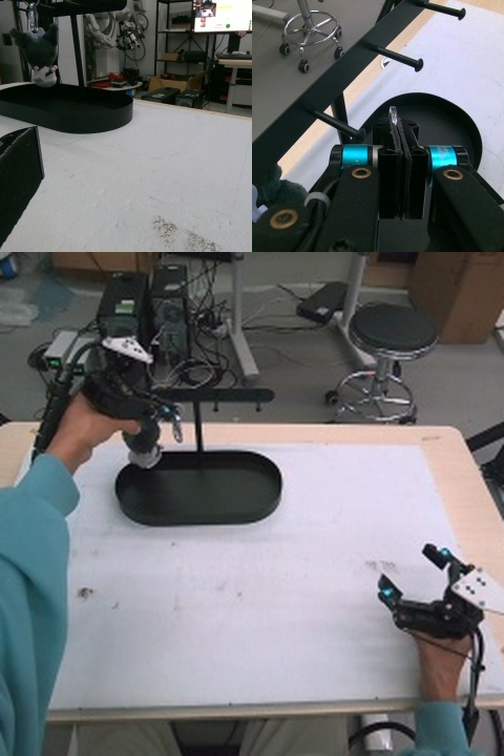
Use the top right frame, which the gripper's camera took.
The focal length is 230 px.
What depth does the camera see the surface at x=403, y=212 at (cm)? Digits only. 8.7
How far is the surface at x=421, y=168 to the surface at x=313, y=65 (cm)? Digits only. 137.3
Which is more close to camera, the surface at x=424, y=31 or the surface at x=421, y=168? surface at x=421, y=168
